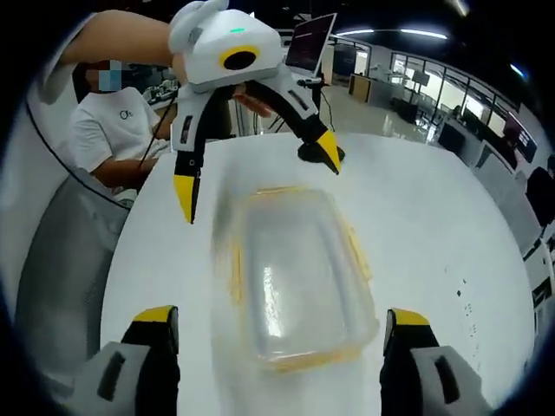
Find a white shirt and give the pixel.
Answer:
(108, 130)

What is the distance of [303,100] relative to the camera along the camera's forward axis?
5.90 inches

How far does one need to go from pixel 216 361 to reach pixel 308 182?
31.9 centimetres

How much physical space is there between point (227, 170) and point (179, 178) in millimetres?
227

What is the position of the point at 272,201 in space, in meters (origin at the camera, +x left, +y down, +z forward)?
(0.009, -0.032, 0.303)

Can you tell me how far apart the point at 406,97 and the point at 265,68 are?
535.8cm

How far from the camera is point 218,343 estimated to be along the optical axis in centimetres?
16.6

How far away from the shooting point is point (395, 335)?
2.43 inches

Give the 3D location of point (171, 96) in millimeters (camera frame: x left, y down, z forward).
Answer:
(1122, -1305, 1336)

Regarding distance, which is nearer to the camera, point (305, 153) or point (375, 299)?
point (375, 299)

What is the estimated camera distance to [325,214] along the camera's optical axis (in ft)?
0.928

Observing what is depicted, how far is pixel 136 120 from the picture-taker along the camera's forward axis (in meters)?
0.513

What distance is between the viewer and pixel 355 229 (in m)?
0.263

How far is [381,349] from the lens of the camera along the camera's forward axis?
15.1cm

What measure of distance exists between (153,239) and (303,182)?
28.8 cm

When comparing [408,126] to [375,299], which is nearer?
[375,299]

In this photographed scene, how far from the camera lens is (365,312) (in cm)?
18.5

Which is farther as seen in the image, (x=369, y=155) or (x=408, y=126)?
(x=408, y=126)
